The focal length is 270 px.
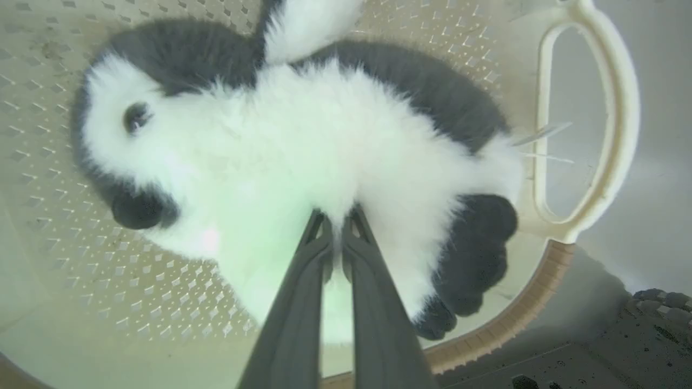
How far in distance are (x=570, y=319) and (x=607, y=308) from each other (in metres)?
0.06

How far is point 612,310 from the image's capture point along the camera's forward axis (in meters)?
0.34

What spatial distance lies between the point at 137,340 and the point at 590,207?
256 mm

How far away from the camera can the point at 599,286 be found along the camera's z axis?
1.104ft

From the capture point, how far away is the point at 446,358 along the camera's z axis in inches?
5.56

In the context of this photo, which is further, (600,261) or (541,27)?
(600,261)

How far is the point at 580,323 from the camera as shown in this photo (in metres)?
0.34

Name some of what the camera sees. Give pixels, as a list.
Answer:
- plush toy (302, 146)

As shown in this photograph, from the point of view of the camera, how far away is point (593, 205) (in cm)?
12.6

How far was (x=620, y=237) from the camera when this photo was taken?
32.6cm

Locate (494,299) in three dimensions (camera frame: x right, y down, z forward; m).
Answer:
(0.092, 0.068, 0.157)

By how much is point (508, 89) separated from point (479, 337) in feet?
0.48

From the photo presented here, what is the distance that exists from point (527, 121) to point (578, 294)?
32.8cm

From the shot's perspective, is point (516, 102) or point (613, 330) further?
point (613, 330)

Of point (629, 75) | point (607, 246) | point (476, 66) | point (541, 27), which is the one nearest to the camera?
point (629, 75)

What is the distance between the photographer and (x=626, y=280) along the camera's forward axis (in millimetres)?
340

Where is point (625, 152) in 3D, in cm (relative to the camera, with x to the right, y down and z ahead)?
(12.9, -1.6, 11.2)

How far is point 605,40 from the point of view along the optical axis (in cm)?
11.0
